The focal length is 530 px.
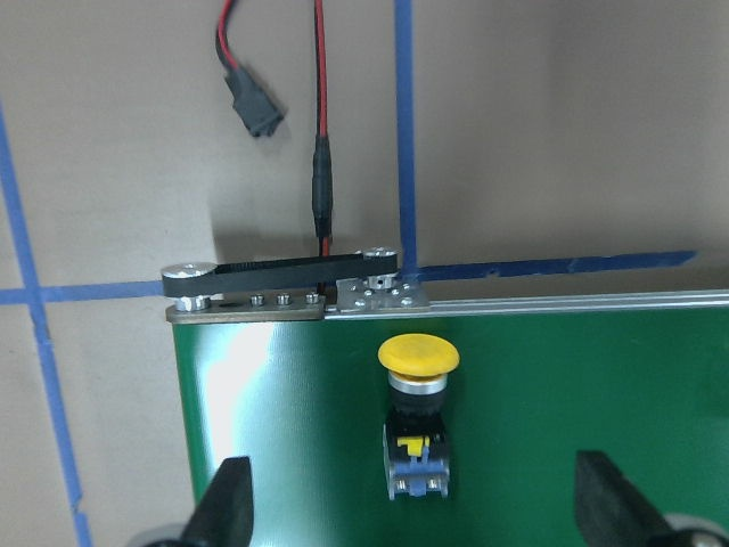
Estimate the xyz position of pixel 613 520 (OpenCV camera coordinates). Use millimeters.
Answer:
(56, 56, 121)

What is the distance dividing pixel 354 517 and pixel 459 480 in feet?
0.20

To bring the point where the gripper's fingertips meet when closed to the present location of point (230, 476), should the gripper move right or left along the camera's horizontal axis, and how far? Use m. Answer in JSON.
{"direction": "left", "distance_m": 0.046}

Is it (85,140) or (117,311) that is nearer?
(85,140)

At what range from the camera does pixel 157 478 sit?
0.37m

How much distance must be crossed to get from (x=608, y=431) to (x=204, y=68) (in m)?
0.30

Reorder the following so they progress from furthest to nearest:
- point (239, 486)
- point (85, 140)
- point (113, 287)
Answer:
point (113, 287) → point (85, 140) → point (239, 486)

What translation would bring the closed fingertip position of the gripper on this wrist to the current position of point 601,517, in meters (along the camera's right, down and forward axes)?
(0.044, 0.001, -0.033)

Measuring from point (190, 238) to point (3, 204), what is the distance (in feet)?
0.37

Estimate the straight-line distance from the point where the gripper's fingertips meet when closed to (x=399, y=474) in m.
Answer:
0.12

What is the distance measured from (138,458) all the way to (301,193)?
216mm

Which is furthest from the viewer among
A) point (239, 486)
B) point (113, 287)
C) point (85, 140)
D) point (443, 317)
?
point (113, 287)

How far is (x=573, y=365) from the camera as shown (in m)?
0.28

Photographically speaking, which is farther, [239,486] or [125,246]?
[125,246]

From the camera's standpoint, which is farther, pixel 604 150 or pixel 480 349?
pixel 604 150

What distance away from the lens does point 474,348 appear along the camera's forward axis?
274 millimetres

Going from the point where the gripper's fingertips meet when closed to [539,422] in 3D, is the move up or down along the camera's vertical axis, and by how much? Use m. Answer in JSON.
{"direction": "down", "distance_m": 0.021}

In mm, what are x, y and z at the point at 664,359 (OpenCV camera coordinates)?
(155, 44, 276)

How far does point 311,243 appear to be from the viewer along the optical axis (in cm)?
33.2

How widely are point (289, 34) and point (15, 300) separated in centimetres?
23.8

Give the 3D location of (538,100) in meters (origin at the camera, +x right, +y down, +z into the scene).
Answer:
(0.102, -0.105, 0.317)

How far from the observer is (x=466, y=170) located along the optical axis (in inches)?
12.79

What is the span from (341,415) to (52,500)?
24.1 centimetres

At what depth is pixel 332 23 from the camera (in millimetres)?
302

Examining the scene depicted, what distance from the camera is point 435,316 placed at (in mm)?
270

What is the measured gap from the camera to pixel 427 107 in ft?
1.03

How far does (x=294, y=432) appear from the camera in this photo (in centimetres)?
28.3
